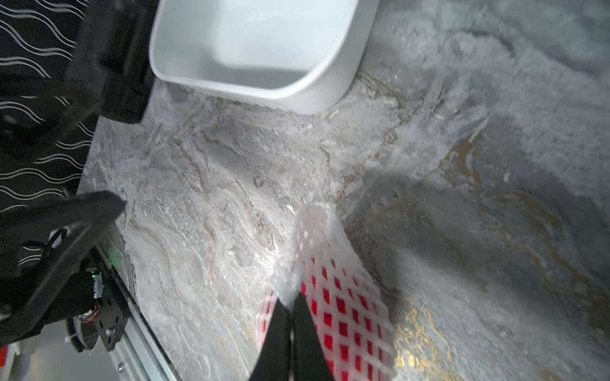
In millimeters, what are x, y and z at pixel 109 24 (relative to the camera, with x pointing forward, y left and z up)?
(322, 282, 228)

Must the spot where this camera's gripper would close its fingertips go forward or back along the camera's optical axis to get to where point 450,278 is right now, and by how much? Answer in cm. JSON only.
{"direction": "forward", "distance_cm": 5.0}

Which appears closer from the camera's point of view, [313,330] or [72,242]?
[313,330]

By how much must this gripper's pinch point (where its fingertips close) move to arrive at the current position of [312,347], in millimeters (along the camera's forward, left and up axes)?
(-30, -4, 5)

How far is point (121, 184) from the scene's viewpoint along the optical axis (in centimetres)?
37.6

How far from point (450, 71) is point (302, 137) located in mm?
125

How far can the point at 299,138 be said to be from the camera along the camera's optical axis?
0.213m

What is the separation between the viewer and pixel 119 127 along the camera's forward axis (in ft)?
1.324

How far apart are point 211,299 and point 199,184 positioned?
0.131 m

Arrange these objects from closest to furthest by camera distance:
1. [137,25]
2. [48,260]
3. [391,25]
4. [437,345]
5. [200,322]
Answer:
1. [48,260]
2. [437,345]
3. [391,25]
4. [200,322]
5. [137,25]

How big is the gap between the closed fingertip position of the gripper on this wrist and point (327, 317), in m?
0.016

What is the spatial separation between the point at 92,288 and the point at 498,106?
546mm

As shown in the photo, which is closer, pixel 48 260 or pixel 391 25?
pixel 48 260

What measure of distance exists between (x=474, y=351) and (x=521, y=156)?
0.392 feet

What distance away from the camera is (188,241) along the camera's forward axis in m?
0.277

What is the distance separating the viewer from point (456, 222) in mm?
147

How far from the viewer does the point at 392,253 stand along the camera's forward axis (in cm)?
16.3

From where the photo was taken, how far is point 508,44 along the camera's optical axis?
14.3 cm

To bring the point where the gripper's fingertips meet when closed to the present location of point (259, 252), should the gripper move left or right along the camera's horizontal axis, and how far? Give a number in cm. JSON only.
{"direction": "left", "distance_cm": 3.9}

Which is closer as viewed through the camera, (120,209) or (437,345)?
(120,209)

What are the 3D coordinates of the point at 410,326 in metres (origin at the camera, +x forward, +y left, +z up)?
(0.153, -0.082, -0.094)

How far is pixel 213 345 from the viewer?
0.240m

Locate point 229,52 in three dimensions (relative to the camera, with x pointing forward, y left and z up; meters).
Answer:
(0.275, 0.086, 0.161)

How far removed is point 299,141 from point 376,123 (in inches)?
2.90

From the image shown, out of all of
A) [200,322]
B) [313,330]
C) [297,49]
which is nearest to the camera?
[313,330]

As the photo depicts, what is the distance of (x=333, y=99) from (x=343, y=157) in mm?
47

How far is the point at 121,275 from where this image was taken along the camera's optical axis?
34.8 cm
